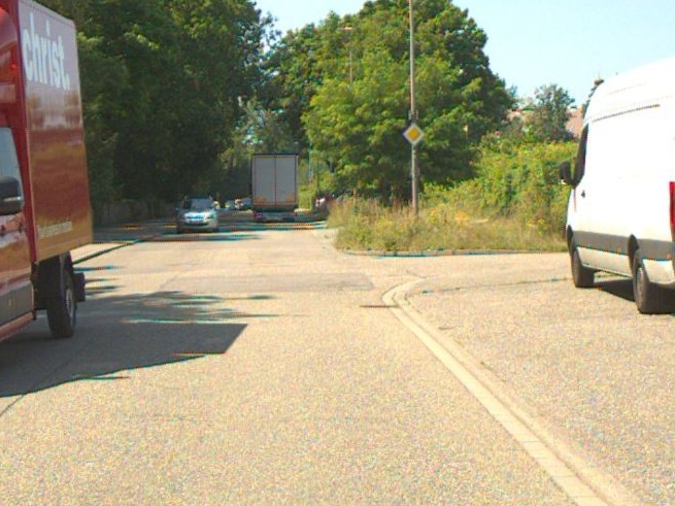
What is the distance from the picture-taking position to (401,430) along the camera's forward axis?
10596mm

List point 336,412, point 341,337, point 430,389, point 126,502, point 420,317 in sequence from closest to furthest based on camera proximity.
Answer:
1. point 126,502
2. point 336,412
3. point 430,389
4. point 341,337
5. point 420,317

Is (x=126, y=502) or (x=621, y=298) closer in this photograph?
(x=126, y=502)

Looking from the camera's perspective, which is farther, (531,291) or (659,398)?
(531,291)

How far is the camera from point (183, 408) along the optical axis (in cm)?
1162

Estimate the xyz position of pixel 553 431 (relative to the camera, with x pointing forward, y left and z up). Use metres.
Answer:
(10.43, -1.35, -1.06)

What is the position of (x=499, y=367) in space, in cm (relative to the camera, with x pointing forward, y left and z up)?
(1387, -134, -90)

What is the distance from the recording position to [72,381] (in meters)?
13.2

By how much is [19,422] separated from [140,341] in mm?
5660

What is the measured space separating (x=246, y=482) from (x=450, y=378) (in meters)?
4.90

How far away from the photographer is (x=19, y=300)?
14.9 m

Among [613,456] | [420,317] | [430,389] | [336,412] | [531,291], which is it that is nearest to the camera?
[613,456]

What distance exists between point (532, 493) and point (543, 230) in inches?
1193

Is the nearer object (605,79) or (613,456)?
(613,456)

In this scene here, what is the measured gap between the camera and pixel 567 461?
946 cm

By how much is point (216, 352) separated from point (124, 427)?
4.78 meters

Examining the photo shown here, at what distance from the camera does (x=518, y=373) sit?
528 inches

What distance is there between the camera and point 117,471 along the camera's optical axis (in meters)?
9.08

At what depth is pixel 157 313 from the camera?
20222 millimetres

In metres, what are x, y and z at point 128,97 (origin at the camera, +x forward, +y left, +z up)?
(77.13, 9.71, 6.90)

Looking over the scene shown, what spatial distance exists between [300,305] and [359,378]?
8551 millimetres

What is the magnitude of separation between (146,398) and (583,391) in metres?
3.19

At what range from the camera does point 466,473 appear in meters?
9.06
